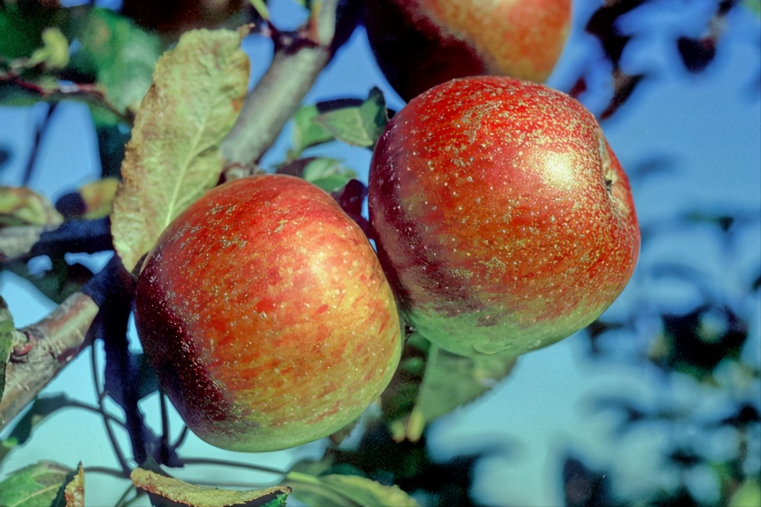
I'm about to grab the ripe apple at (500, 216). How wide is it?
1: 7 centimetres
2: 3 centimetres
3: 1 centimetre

1: 7 centimetres

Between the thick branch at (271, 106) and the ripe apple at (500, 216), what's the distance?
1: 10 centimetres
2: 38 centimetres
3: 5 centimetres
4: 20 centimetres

1: 10 centimetres

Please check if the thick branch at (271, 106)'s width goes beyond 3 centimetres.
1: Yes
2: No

2: No

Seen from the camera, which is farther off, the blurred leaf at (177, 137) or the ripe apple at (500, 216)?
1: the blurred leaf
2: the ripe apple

1: the blurred leaf

